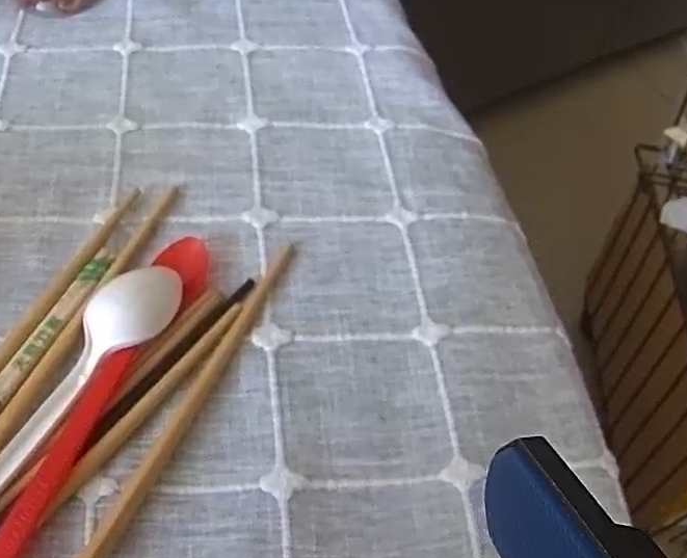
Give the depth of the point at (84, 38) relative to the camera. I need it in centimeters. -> 44.8
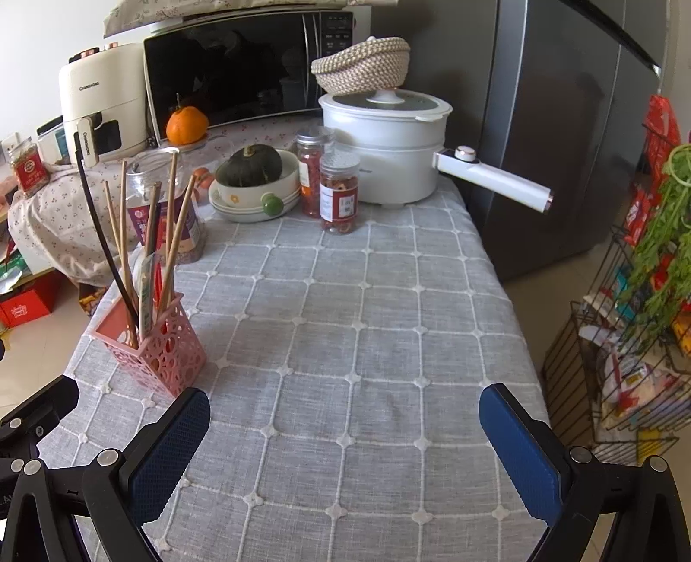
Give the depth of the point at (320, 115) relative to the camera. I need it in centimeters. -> 70.7
